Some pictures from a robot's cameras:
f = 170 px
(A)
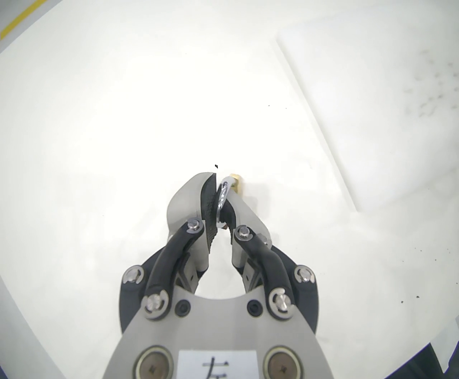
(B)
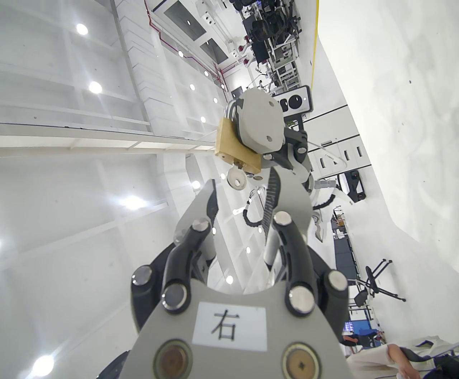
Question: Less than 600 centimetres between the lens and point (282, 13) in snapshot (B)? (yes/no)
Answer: Yes

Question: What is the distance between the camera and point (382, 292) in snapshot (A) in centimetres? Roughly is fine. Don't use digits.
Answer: Seventeen centimetres

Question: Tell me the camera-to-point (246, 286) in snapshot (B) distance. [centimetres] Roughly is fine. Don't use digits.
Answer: Five hundred eight centimetres

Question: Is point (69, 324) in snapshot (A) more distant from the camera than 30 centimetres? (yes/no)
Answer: No

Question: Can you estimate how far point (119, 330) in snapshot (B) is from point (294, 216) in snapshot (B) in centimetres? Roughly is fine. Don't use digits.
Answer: Three hundred seventy-two centimetres

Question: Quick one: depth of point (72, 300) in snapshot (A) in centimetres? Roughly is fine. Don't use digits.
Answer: Eighteen centimetres

